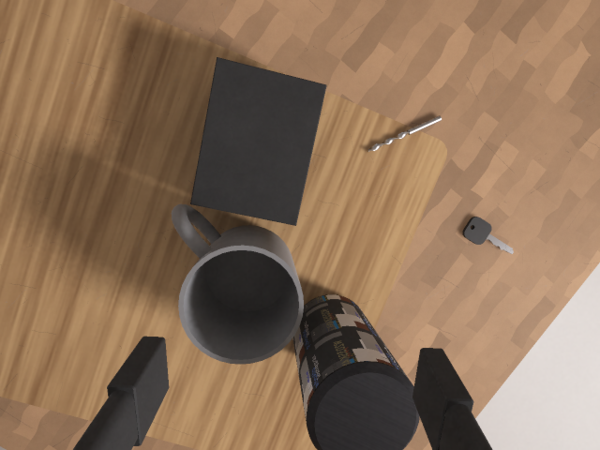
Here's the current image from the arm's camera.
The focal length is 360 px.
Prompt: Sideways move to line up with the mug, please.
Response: 2.0 in to the left

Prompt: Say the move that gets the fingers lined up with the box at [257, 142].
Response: 1.1 in to the left and 2.9 in up

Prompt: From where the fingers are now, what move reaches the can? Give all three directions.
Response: 1.2 in to the right, 1.8 in down and 1.9 in forward

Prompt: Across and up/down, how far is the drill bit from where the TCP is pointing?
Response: 3.6 in to the right and 3.1 in up

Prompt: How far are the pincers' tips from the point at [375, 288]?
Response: 7.7 in

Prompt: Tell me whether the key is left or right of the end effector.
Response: right

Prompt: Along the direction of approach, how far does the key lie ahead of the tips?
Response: 7.4 in

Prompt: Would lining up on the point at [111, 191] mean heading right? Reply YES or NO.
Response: NO

